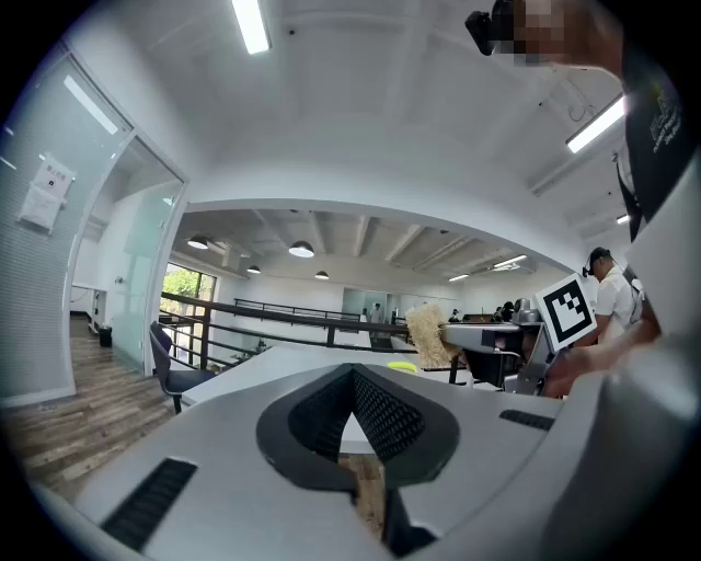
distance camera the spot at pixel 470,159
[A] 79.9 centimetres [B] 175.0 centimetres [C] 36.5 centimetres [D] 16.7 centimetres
[B] 175.0 centimetres
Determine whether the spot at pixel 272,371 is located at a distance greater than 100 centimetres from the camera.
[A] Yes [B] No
[B] No
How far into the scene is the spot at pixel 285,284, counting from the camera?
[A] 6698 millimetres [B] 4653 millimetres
[A] 6698 millimetres
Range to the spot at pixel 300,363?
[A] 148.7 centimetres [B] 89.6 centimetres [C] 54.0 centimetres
[B] 89.6 centimetres
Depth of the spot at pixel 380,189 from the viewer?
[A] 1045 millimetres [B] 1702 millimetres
[B] 1702 millimetres
